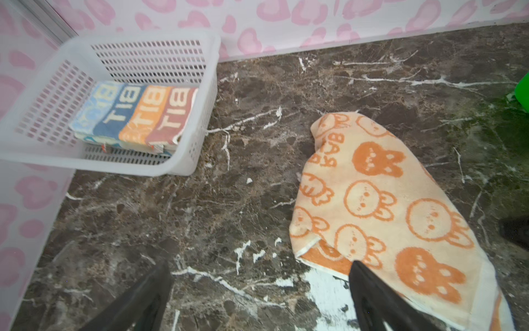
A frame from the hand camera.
Question: How should I move, left or right, to get my gripper in line with the white basket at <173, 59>?
Answer: Left

Question: what's the forward distance to the white basket from the fingertips along the gripper's pointing direction
A rough figure will do.
Answer: 37 centimeters

Question: Homework: in the wrist camera image, how far above or below the gripper axis is the white basket? A rough figure will do.
Answer: 10 centimeters up

Question: How far do I shift left or right to line up with the cloth at <375, 213>? A rough figure will do.
Answer: 17 centimeters to the right

Question: Along the approach vector, what's the offset from the TCP to the cloth at <375, 213>? A rough figure will do.
Answer: 14 centimeters

